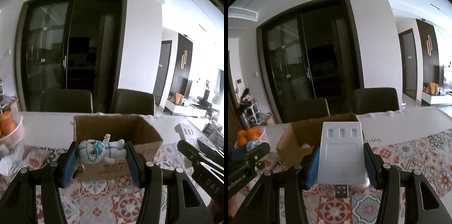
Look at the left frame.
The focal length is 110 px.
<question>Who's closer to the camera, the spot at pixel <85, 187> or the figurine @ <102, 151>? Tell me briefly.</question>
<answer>Should be the figurine @ <102, 151>.</answer>
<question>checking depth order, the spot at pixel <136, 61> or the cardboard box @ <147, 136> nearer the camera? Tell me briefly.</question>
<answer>The cardboard box @ <147, 136>, I think.</answer>
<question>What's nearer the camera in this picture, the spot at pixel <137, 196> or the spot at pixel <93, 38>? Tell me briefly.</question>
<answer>The spot at pixel <137, 196> is closer to the camera.</answer>
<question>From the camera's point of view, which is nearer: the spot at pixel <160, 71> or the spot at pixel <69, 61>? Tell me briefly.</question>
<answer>Pretty sure it's the spot at pixel <69, 61>.</answer>
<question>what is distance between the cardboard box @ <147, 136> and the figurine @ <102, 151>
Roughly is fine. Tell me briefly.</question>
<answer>About 0.3 meters.</answer>
